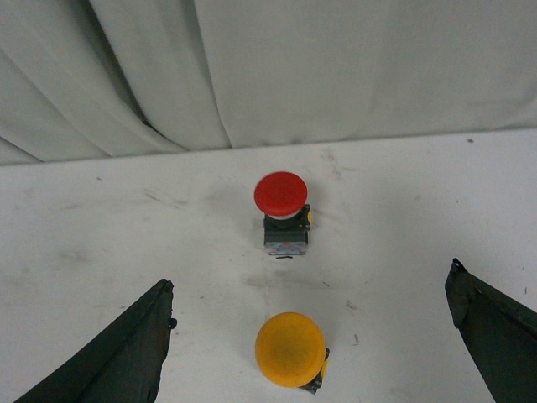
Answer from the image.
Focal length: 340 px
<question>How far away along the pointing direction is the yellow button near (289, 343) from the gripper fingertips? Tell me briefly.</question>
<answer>42mm in the pointing direction.</answer>
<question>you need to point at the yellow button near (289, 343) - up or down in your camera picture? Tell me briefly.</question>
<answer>Go down to aim at the yellow button near (289, 343).</answer>
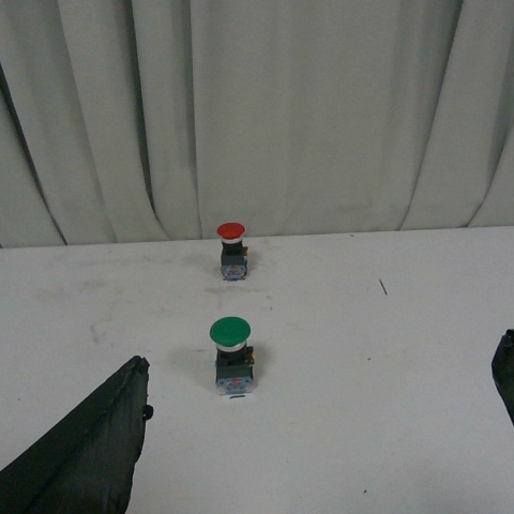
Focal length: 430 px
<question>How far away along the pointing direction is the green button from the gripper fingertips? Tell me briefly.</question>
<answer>232mm in the pointing direction.</answer>
